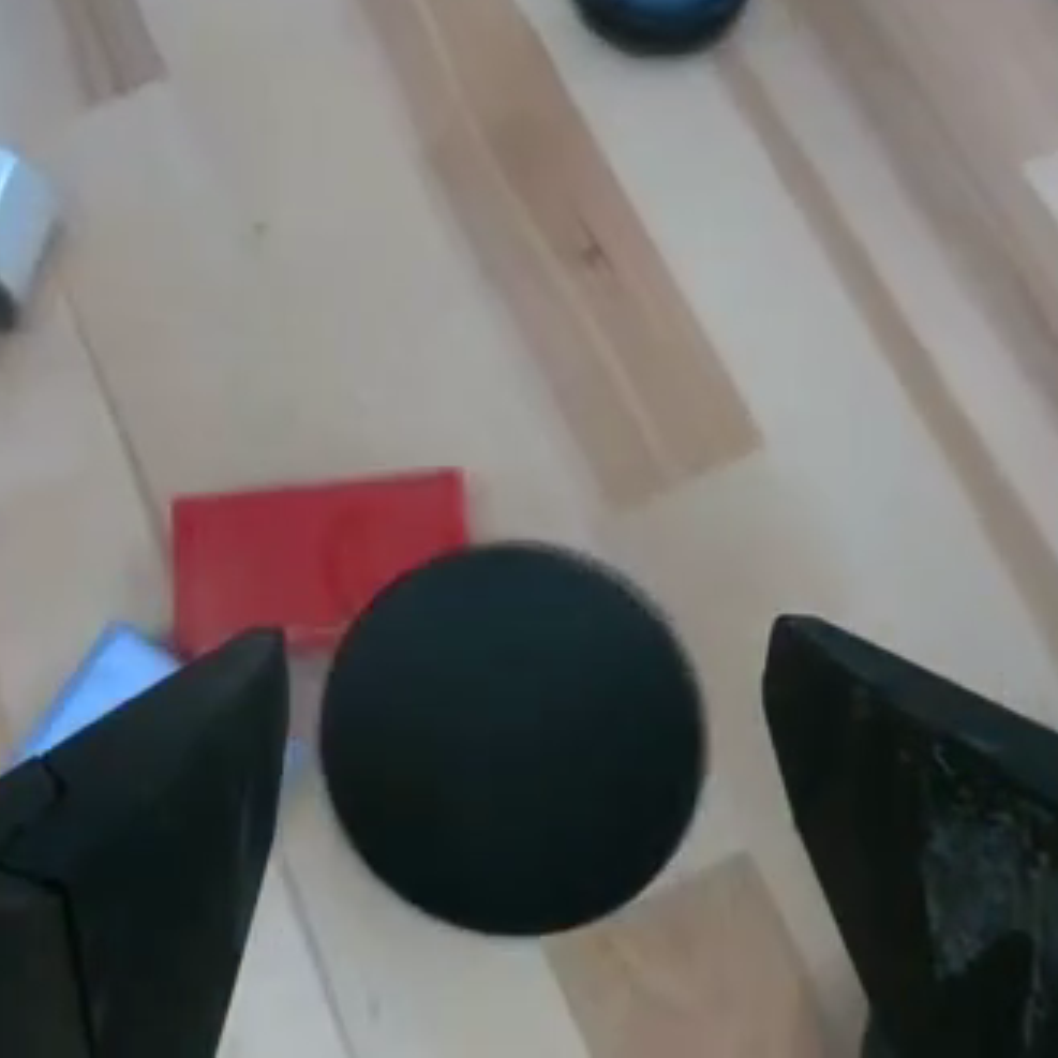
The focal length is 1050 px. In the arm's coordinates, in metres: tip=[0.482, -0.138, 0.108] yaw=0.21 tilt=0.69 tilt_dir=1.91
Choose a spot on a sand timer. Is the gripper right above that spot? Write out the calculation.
Sand timer: at (512, 741)
Going straight down, the gripper lands at: (543, 690)
Gap right in the picture ≈ -0.003 m
Gap up in the picture ≈ -0.006 m
Picture right, in the arm's axes = (cos(yaw), sin(yaw)) = (cos(0.21), sin(0.21)) = (0.978, 0.208)
Picture up, in the arm's axes = (-sin(yaw), cos(yaw)) = (-0.208, 0.978)
Move = gap right × picture right + gap up × picture up = -0.003 × (0.978, 0.208) + (-0.006) × (-0.208, 0.978) = (-0.002, -0.006) m
Target = tip + move = (0.482, -0.138) + (-0.002, -0.006) = (0.480, -0.144) m
Distance to move = √((-0.002)² + (-0.006)²) = 0.006 m
Lined up (within 0.02 m)? 0.006 < 0.02, so yes
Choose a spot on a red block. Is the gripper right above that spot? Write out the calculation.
Red block: at (319, 557)
Going straight down, the gripper lands at: (543, 690)
Gap right in the picture ≈ -0.045 m
Gap up in the picture ≈ 0.038 m
Picture right, in the arm's axes = (cos(yaw), sin(yaw)) = (cos(0.21), sin(0.21)) = (0.978, 0.208)
Picture up, in the arm's axes = (-sin(yaw), cos(yaw)) = (-0.208, 0.978)
Move = gap right × picture right + gap up × picture up = -0.045 × (0.978, 0.208) + 0.038 × (-0.208, 0.978) = (-0.052, 0.028) m
Target = tip + move = (0.482, -0.138) + (-0.052, 0.028) = (0.430, -0.110) m
Distance to move = √((-0.052)² + 0.028²) = 0.059 m
Lined up (within 0.02 m)? 0.059 ≥ 0.02, so no
